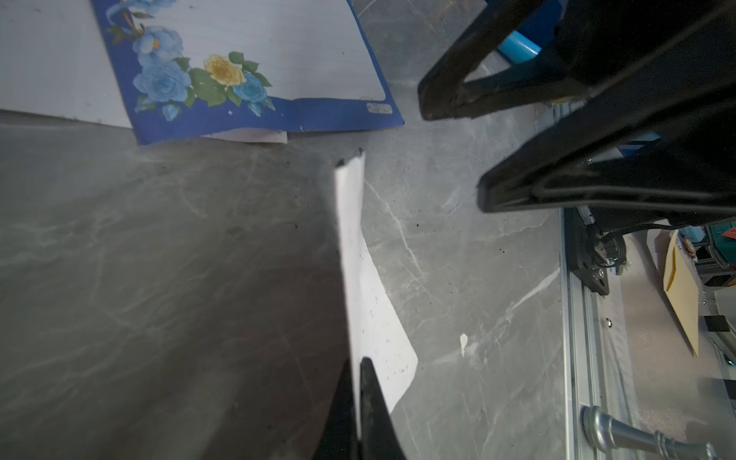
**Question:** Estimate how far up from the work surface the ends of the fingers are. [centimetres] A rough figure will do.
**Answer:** 3 cm

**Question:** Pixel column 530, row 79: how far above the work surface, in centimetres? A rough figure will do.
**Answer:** 9 cm

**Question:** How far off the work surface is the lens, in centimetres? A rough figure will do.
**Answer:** 13 cm

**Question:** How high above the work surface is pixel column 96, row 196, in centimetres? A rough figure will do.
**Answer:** 0 cm

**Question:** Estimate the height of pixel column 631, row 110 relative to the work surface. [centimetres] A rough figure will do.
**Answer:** 12 cm

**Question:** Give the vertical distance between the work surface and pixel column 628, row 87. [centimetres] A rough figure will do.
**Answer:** 12 cm

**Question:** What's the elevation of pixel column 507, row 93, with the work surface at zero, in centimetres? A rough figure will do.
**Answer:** 9 cm

